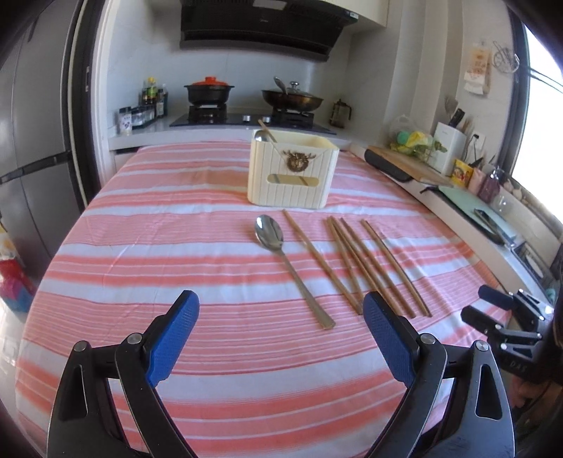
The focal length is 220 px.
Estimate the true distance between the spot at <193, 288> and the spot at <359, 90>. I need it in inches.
54.1
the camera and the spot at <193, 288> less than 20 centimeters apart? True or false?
False
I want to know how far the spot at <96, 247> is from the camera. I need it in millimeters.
252
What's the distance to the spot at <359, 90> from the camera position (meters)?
1.053
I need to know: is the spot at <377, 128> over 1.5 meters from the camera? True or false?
False
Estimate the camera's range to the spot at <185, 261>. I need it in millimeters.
270
